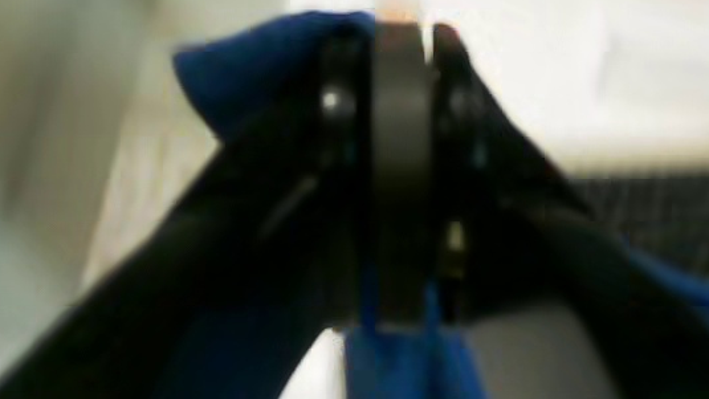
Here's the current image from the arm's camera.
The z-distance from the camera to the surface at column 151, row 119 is 562 mm.
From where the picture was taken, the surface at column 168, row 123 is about 563 mm away.
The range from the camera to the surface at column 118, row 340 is 65 mm.
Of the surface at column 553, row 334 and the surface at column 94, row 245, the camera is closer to the surface at column 553, row 334.
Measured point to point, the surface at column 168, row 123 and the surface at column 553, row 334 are 521 mm apart.
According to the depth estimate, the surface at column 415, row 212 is 100 mm from the camera.
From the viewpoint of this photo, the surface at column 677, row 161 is 603 mm away.
